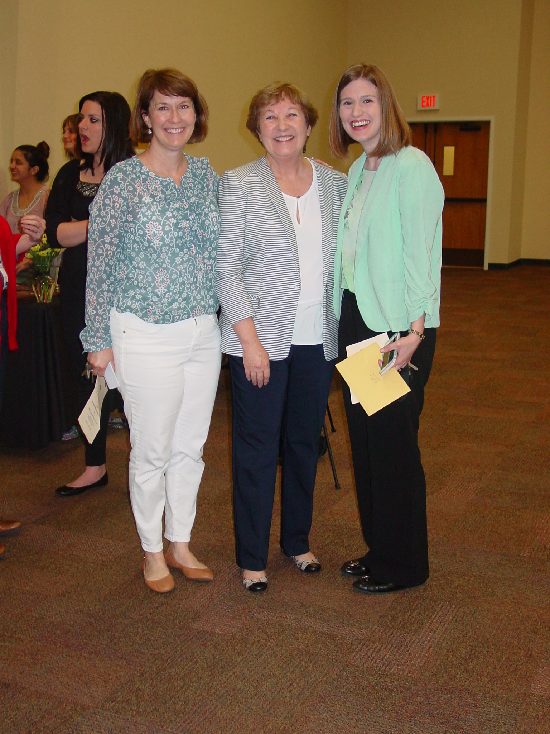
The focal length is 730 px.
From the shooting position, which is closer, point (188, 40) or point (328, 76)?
point (188, 40)

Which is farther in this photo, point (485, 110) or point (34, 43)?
point (485, 110)

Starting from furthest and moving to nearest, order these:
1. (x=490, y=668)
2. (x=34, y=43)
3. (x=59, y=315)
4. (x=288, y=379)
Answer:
(x=34, y=43) → (x=59, y=315) → (x=288, y=379) → (x=490, y=668)

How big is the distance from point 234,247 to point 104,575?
48.4 inches

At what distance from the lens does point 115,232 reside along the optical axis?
2.09 metres

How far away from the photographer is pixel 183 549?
2504 millimetres

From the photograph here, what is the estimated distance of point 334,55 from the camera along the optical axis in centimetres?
1122

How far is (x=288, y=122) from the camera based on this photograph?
6.98 ft

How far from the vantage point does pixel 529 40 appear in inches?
441

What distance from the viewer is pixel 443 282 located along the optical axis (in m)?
10.3

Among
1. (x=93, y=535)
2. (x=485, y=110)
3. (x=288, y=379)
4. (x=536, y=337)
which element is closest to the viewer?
(x=288, y=379)

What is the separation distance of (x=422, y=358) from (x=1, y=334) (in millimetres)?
1521

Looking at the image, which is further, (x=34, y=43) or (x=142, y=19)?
(x=142, y=19)

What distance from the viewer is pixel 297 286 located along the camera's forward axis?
219 centimetres

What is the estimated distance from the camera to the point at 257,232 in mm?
2154

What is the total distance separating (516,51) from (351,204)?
9952mm

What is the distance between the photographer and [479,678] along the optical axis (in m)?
1.93

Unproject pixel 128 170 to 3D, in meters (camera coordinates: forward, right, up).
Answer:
(2.11, -0.43, 0.57)

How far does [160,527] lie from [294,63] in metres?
8.73

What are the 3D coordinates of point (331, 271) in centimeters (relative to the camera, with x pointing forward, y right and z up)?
(227, 18, 30)

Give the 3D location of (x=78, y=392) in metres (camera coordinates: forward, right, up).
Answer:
(3.28, -0.89, -0.12)

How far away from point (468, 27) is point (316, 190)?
10.1 m

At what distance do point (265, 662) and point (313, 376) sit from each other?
33.9 inches
